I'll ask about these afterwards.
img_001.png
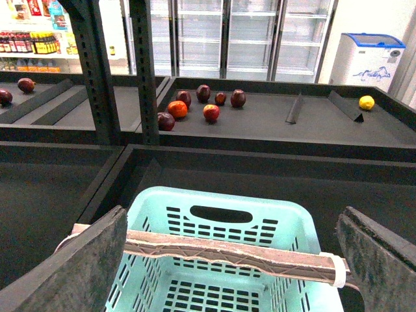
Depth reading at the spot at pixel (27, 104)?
About 1.272 m.
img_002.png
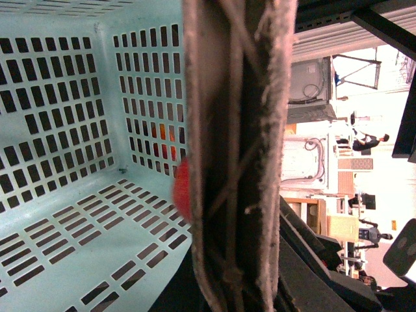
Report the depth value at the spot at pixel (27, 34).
Close to 0.250 m.
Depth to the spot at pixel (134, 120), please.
It's roughly 0.332 m from the lens.
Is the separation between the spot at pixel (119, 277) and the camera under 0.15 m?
No.
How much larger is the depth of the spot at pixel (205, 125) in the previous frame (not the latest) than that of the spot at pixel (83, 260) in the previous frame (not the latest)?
By about 1.100 m.
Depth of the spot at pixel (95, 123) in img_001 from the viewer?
0.824 m or so.
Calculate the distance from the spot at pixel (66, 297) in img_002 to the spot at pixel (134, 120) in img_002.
0.204 m
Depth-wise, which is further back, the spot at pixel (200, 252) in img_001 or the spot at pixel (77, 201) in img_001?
The spot at pixel (77, 201) in img_001.
